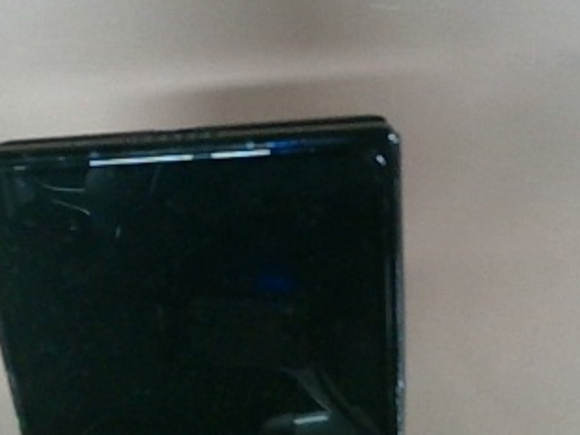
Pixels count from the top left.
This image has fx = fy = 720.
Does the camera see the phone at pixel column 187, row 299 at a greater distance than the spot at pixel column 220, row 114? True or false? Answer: False.
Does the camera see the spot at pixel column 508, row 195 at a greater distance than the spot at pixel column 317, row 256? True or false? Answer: True.
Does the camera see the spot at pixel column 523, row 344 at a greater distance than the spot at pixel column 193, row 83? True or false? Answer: True.
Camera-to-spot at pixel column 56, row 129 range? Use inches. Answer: The camera is 8.7 inches from the spot at pixel column 56, row 129.
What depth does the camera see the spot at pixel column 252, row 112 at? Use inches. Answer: The camera is 8.6 inches from the spot at pixel column 252, row 112.
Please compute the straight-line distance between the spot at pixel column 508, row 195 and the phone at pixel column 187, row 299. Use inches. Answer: Roughly 5.5 inches in a straight line.
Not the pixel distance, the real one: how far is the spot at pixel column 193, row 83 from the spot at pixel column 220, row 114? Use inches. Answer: The distance is about 0.5 inches.
